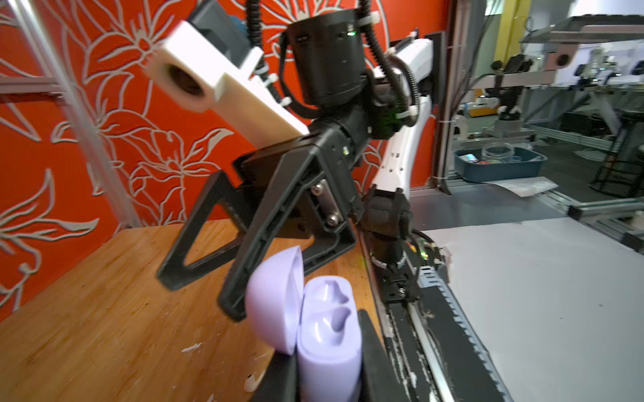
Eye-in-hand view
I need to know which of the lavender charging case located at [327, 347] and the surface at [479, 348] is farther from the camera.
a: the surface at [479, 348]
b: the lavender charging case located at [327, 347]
a

